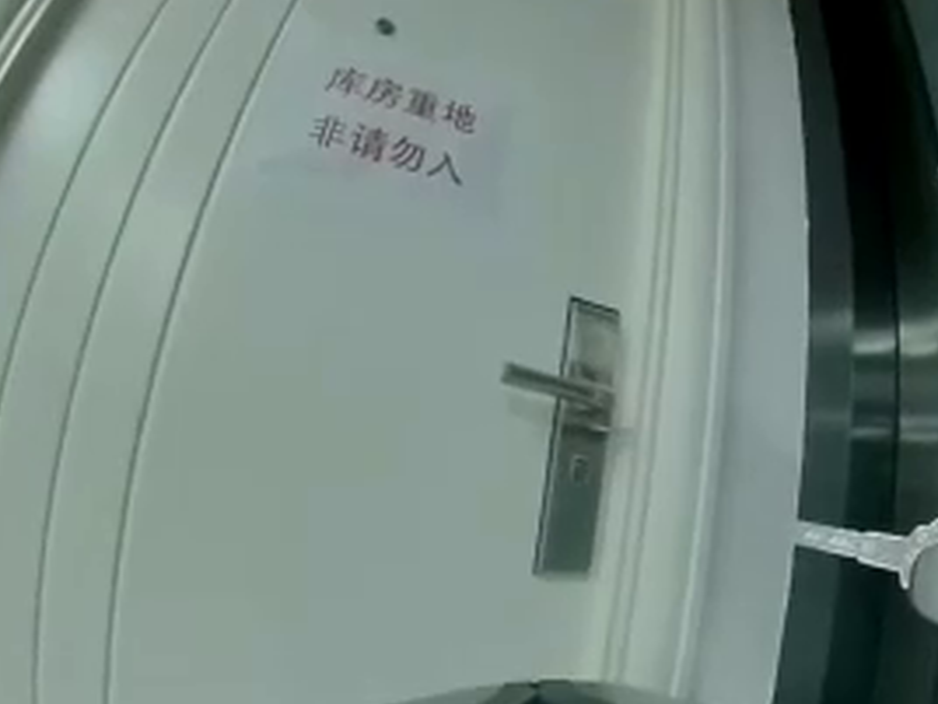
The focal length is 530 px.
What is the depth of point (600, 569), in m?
0.619
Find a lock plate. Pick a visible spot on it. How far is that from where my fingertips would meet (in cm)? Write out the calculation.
Where the fingertips would meet: at (574, 670), depth ~ 11.0 cm
Lock plate: at (572, 453), depth ~ 61.6 cm
Forward = object depth - fingertip depth = 61.6 - 11.0 = 50.6 cm
Right of the fingertips ~ 3.2 cm
Down from the fingertips ~ -2.2 cm
Straight-line distance = sqrt(forward**2 + right**2 + down**2) = sqrt(50.6**2 + 3.2**2 + (-2.2)**2) = 50.7 cm
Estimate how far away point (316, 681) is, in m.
0.500
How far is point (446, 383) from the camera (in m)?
0.583
